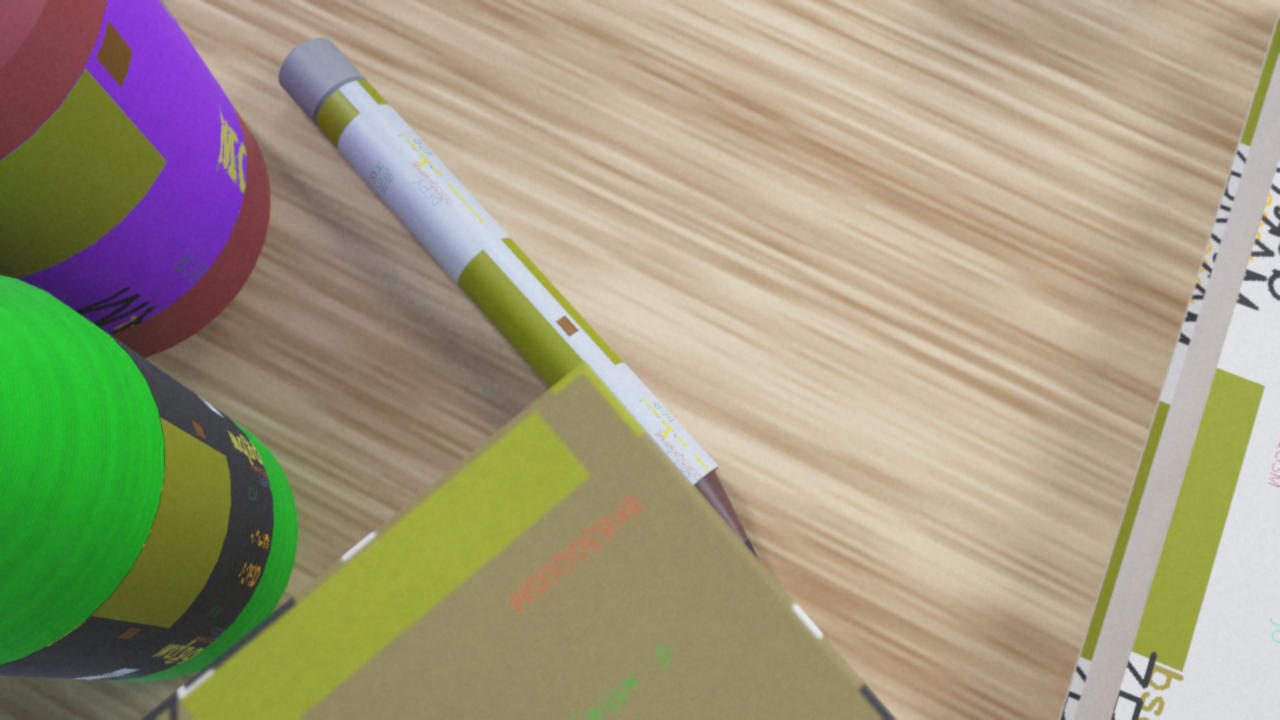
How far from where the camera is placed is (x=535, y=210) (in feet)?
0.755

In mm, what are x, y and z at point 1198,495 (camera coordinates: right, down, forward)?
(87, 21, 192)

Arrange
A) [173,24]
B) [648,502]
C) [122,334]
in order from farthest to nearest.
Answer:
1. [122,334]
2. [173,24]
3. [648,502]

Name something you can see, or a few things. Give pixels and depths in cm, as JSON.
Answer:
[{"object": "marker", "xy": [478, 250], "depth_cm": 21.5}]

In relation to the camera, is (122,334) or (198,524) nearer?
(198,524)

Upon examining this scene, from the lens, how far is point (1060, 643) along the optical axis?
21.0 cm

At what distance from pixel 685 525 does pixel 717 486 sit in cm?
12.0

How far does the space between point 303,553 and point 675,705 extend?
0.143 meters

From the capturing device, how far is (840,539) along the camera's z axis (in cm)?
21.4

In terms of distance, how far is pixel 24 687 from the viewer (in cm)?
20.8

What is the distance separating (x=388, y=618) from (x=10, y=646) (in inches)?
3.10

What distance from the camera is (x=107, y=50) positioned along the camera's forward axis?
0.161 meters

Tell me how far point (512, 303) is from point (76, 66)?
8.0cm

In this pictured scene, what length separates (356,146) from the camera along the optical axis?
0.221 meters

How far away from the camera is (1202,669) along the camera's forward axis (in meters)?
0.186

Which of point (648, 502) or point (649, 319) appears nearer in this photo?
point (648, 502)

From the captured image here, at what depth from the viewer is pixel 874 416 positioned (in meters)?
0.220

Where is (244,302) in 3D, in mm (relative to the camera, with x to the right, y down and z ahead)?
(-72, -10, 226)
